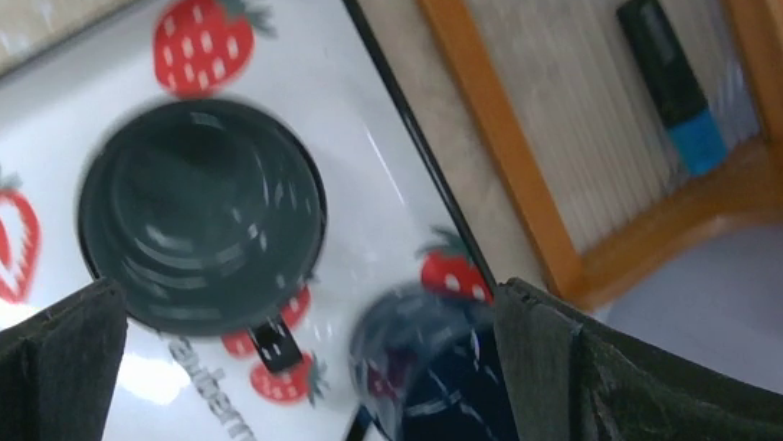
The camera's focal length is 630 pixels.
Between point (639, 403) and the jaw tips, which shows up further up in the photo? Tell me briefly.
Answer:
In the photo, the jaw tips appear further up.
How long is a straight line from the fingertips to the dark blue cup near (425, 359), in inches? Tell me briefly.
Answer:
The separation between the fingertips and the dark blue cup near (425, 359) measures 5.1 in.
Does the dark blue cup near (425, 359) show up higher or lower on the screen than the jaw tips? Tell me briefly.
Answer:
In the shot, the dark blue cup near (425, 359) appears lower than the jaw tips.
